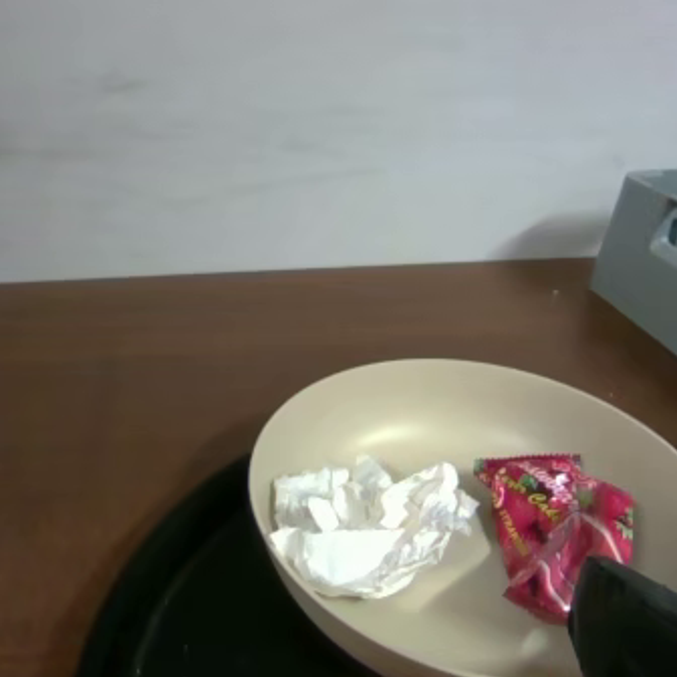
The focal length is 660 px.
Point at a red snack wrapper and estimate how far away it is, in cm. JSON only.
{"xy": [565, 514], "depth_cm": 30.0}
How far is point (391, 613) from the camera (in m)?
0.282
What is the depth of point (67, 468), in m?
0.374
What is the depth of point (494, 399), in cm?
36.6
